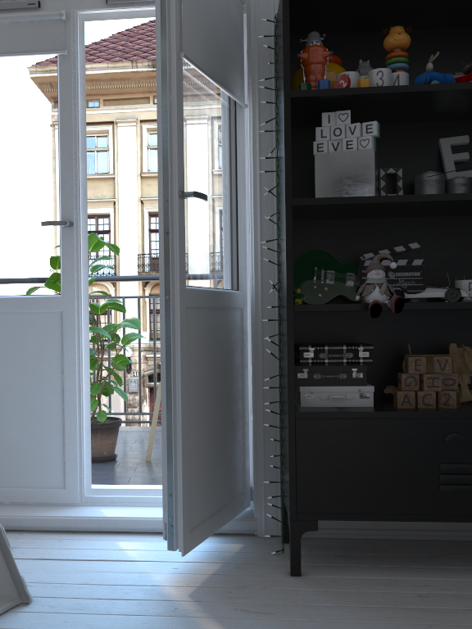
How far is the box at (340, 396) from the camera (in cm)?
222.8
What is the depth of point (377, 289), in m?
1.974
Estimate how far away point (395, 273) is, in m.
2.260
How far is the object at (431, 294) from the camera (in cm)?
212.8
